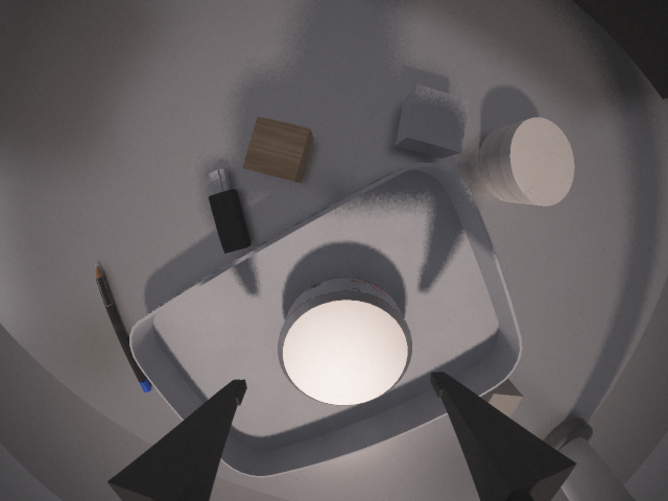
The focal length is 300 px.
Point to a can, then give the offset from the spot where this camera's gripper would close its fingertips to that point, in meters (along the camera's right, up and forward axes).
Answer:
(344, 342), offset (0.004, 0.021, 0.014)

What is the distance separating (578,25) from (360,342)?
34.6 cm

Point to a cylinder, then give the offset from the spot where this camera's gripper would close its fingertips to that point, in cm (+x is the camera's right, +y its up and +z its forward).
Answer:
[527,163], offset (11.2, 12.7, -1.2)

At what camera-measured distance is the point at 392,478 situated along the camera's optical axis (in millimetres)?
247

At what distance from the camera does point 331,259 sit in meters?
0.20

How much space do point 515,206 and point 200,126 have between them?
0.769 feet

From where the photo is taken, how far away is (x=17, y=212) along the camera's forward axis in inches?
7.62

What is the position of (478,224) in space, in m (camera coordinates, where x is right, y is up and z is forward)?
(0.086, 0.015, 0.163)

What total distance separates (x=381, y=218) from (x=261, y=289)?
0.312 ft

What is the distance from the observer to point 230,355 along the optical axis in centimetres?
21.3

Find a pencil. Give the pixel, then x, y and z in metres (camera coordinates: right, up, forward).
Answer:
(120, 329), at (-0.187, -0.069, 0.208)

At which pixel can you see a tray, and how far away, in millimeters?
(366, 241), 195 millimeters

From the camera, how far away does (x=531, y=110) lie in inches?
6.96

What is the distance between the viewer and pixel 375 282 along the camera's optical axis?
7.88 inches

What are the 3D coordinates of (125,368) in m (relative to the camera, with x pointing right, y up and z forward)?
(-0.201, -0.115, 0.223)

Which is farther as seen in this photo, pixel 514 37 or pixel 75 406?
pixel 75 406

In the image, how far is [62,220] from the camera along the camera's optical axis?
196 millimetres

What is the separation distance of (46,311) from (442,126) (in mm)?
408

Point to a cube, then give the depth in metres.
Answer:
[279,149], 0.157 metres

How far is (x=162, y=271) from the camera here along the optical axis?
0.20 meters

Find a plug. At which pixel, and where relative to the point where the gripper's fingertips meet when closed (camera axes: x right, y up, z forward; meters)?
(228, 213), offset (-0.071, 0.099, 0.025)

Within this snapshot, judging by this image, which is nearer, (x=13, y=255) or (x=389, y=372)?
(x=389, y=372)

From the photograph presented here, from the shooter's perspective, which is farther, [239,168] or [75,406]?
[75,406]
